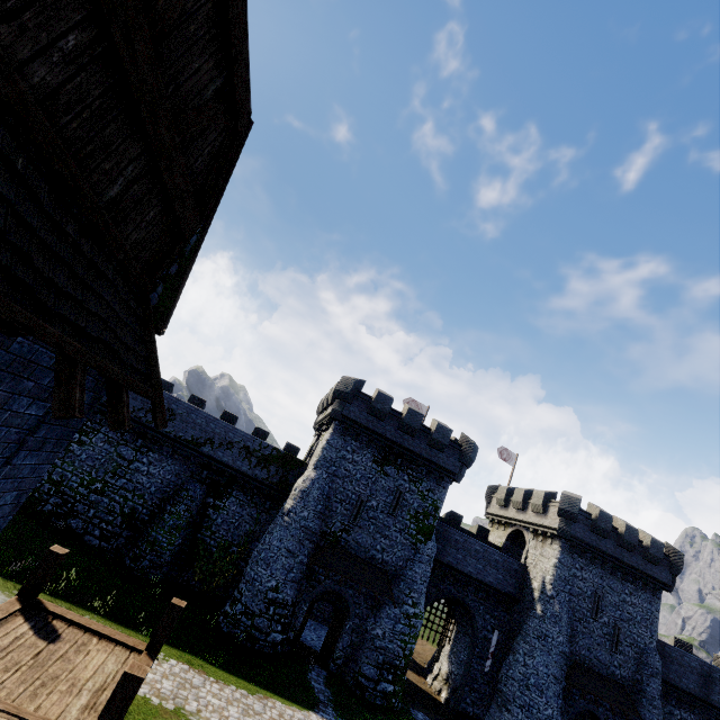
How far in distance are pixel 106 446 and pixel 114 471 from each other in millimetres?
1866

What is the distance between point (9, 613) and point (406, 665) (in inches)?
903

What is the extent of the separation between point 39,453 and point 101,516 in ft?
80.1

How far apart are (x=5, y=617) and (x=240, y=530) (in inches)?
767

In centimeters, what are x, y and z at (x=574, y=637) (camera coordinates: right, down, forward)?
(1551, 2006, 2605)

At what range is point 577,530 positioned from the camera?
27.8 metres

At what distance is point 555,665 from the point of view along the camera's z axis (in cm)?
2444

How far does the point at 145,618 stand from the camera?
17.5m

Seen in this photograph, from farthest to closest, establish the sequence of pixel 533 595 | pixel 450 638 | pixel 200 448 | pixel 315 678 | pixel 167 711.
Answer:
pixel 450 638 → pixel 533 595 → pixel 200 448 → pixel 315 678 → pixel 167 711

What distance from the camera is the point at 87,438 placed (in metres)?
24.6

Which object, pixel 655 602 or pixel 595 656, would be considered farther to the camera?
pixel 655 602

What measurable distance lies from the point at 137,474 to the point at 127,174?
86.4ft

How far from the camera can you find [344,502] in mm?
24625

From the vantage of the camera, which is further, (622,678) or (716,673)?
(716,673)

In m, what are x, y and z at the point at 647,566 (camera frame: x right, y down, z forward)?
(22.73, 16.33, 28.47)

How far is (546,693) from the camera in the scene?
77.4 ft

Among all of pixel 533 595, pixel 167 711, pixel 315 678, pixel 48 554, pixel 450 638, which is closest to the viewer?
pixel 48 554

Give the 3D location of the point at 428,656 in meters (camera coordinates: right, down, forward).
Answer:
(6.77, 29.49, 35.81)

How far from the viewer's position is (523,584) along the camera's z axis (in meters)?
29.0

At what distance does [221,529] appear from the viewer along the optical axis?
25.1 meters

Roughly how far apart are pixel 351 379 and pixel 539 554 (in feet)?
68.8

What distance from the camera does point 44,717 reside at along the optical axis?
17.9 ft

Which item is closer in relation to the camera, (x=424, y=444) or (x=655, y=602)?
(x=424, y=444)
